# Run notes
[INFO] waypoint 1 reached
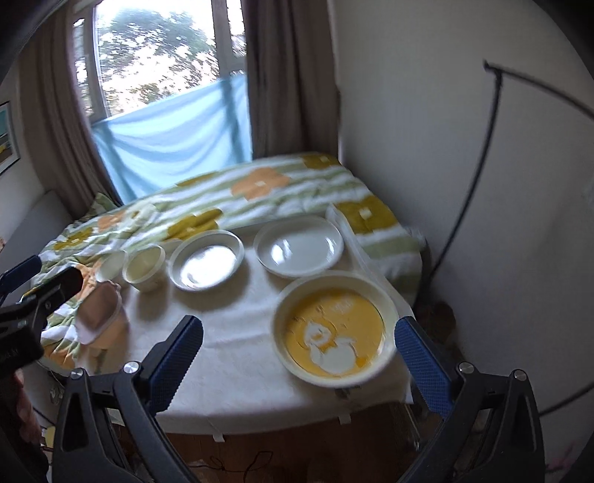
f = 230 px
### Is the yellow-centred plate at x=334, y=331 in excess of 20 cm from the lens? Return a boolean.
True

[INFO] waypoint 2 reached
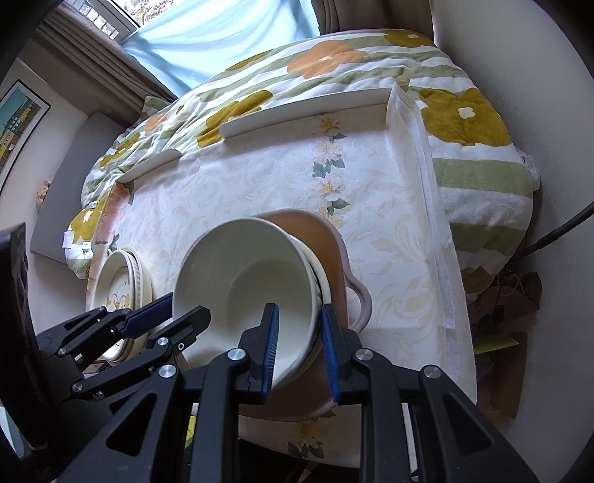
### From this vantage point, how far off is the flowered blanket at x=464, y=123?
Approximately 36.8 cm.

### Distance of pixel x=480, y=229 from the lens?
Maybe 34.3 cm.

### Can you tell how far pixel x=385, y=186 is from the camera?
Its depth is about 20.9 cm.

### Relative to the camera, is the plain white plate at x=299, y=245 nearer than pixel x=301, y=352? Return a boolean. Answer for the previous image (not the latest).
False

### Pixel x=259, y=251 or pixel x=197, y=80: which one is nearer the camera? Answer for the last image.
Pixel x=259, y=251.

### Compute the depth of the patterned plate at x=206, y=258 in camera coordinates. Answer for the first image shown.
Around 50.7 cm.

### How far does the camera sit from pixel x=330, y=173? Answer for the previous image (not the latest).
Looks like 113.6 cm.

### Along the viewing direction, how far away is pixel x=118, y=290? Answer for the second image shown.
About 30.5 cm from the camera.

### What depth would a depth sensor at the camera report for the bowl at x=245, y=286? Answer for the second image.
Looks like 16.8 cm.

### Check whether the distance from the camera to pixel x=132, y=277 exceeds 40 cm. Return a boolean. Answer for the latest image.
False

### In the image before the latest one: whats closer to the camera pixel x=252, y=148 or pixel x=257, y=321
Pixel x=257, y=321 is closer to the camera.

